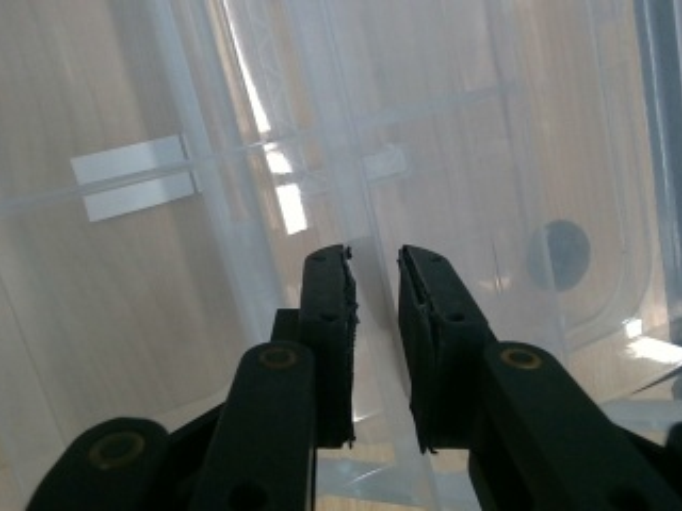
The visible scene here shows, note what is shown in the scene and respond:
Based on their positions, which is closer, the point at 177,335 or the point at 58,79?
the point at 58,79

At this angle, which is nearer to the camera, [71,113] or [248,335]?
[71,113]

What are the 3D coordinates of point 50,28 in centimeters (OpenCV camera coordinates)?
(-13.6, -10.6, 21.3)

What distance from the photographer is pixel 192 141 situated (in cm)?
25.9

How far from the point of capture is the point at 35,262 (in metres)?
0.239

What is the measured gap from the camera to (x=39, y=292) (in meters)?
0.240

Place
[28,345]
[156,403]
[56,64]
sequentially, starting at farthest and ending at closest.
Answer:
[156,403]
[28,345]
[56,64]

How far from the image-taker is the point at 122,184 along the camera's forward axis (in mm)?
250

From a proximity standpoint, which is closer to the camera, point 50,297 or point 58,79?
point 58,79

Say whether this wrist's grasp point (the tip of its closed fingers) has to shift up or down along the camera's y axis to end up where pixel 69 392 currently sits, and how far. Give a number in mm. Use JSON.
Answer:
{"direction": "down", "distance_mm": 67}

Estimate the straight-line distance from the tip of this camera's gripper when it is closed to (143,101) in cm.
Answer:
19.8

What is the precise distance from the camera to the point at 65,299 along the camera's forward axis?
9.59 inches

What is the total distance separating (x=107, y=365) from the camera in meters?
0.252

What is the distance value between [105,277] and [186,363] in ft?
0.216

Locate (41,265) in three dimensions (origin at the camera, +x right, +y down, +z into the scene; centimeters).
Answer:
(-15.7, 0.5, 24.0)

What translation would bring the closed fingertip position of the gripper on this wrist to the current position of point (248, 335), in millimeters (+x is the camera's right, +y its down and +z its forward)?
(-62, 41, 160)

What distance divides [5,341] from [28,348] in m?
0.011

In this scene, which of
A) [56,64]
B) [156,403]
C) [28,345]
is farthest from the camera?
[156,403]

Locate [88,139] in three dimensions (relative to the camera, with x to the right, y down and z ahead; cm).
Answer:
(-13.3, -6.1, 24.1)

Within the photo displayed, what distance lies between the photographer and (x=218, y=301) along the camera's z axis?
0.882ft

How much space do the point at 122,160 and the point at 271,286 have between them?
0.107 meters

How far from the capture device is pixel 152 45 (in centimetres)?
24.6

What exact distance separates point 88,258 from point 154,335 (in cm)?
5.5

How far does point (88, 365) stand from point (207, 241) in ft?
0.303

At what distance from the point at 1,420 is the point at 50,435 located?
0.080 ft

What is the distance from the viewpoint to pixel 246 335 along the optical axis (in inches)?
10.72
